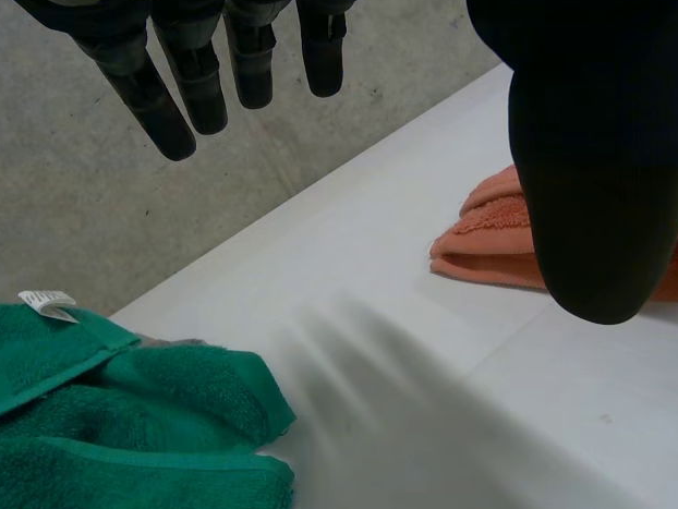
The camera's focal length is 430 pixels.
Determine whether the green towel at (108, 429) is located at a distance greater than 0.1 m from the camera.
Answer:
Yep.
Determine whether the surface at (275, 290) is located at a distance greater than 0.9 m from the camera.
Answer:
Nope.
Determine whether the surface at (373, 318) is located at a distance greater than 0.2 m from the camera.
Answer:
Yep.
